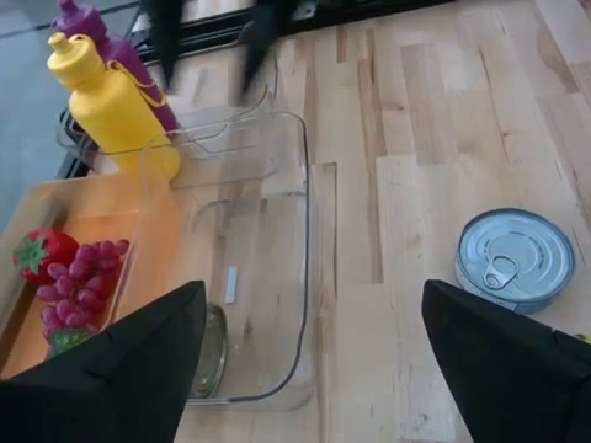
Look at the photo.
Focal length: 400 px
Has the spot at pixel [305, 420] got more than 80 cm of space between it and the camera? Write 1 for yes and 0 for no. 0
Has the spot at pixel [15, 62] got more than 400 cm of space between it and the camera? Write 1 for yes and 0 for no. 0
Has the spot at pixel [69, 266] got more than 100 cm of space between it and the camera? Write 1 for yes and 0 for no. 0
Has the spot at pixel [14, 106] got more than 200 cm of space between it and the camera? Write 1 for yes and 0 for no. 1
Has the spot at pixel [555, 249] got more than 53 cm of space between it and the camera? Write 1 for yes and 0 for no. 0
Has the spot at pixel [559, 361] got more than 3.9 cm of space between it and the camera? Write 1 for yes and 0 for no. 1
